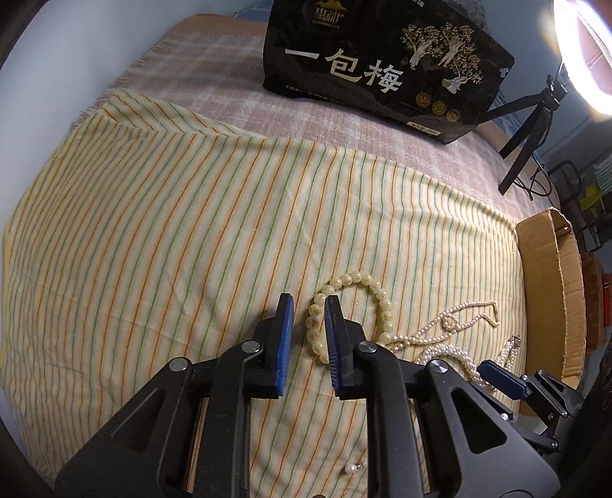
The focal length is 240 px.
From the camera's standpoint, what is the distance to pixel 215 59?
0.653 ft

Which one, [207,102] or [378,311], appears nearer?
[378,311]

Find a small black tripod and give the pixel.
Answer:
(532, 126)

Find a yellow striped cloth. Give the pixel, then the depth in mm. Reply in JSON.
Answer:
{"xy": [172, 230], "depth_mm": 128}

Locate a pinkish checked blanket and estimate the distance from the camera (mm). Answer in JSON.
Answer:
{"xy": [214, 77], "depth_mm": 187}

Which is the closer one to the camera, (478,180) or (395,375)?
(395,375)

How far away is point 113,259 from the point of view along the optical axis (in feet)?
0.367

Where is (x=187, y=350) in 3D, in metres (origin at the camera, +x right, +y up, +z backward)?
(-0.066, -0.061, -0.109)

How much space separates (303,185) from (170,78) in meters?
0.198

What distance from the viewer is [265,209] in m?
0.148

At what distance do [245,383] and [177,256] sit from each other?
0.303 feet

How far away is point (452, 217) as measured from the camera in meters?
0.187

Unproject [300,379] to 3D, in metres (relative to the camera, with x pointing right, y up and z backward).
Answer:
(-0.004, -0.079, -0.120)

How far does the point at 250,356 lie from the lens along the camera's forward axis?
71 mm

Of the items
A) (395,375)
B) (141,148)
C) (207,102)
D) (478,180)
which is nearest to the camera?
(395,375)

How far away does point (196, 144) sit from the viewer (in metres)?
0.151

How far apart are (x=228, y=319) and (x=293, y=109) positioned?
17.9 cm

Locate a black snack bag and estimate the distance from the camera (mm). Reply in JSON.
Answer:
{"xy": [386, 65], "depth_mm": 159}

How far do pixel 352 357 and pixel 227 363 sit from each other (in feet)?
0.138

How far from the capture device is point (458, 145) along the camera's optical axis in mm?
246

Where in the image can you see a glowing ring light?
(581,58)

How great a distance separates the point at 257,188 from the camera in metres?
0.151
